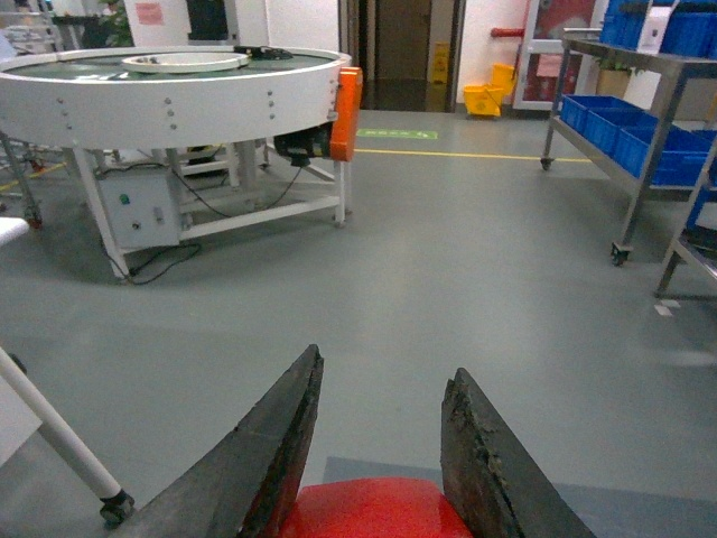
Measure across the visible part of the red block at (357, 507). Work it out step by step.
Real size ≈ 2.8 cm
Endpoints: (294, 507), (452, 507)
Size in pixels = 452 - 294 = 158 px
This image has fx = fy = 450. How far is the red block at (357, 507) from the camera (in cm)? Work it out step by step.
Distance from the camera = focal length · real size / size in pixels = 450 · 2.8 / 158 = 8.0 cm
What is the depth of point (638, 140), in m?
2.03
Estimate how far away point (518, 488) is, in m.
0.07
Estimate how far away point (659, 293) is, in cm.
188.2
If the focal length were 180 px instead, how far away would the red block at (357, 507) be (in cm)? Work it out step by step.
Distance from the camera = focal length · real size / size in pixels = 180 · 2.8 / 158 = 3.2 cm
